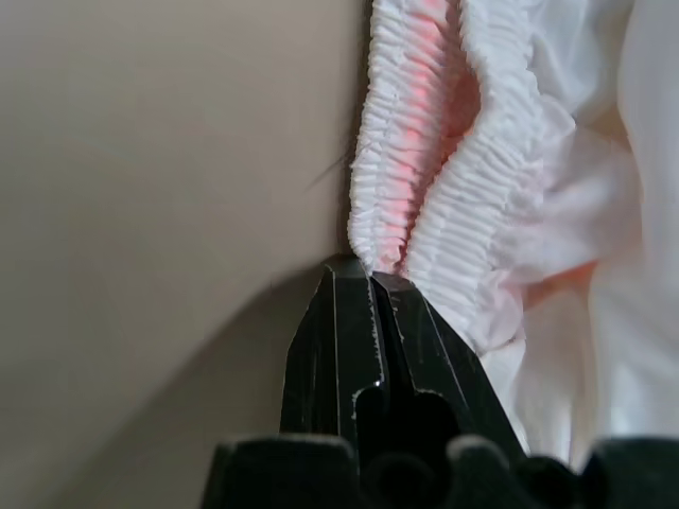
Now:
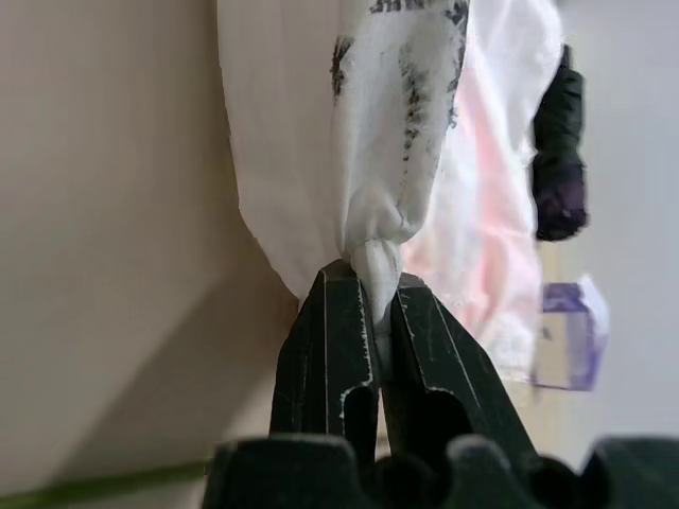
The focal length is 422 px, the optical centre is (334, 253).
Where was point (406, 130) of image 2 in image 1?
moved
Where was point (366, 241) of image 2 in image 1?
moved
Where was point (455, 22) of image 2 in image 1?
moved
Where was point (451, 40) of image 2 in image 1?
moved
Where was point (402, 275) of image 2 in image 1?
moved
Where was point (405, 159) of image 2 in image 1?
moved
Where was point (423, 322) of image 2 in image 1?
on the gripper
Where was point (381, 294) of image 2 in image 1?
moved
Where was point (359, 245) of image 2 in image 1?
moved
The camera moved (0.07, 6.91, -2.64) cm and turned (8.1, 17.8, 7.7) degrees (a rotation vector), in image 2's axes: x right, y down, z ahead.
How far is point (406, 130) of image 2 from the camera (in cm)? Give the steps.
Same point in image 1: it moved, so can't triangulate
Depth by eye: about 7.1 cm
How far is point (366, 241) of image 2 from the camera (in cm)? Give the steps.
Same point in image 1: it moved, so can't triangulate
Depth by eye: about 7.9 cm
